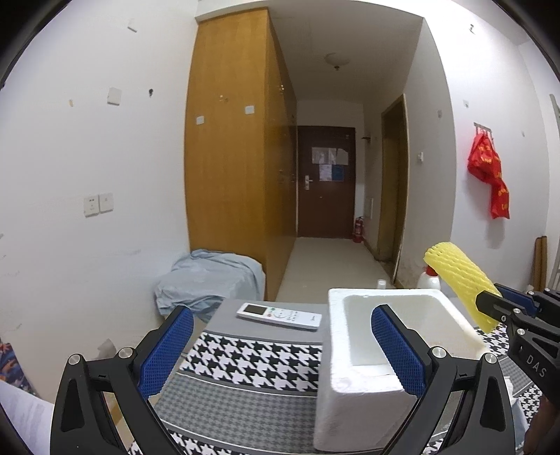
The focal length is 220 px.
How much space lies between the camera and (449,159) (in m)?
1.045

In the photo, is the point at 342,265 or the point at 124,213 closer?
the point at 124,213

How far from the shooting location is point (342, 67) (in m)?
1.934

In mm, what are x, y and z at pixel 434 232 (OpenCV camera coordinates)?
(1147, -84, 1320)

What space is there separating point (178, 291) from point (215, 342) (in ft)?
2.580

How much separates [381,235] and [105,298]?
289.3cm

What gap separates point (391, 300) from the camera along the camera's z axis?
0.263 metres

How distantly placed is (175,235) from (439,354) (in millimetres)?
1481

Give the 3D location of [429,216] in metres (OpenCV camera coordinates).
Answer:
(1.166, -0.212, 1.399)

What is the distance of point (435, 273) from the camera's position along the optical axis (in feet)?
1.088

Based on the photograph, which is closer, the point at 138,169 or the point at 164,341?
the point at 164,341

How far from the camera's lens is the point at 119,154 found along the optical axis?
0.751 metres

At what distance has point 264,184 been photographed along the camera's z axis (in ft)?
4.319

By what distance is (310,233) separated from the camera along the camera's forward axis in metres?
3.908

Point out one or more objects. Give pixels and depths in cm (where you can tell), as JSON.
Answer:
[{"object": "white remote", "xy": [279, 315], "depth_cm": 46.1}, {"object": "box", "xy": [350, 343]}]

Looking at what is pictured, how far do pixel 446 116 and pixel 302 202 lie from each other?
291.9cm

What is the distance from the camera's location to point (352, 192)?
141.43 inches

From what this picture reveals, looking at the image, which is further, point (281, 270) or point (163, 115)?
point (281, 270)
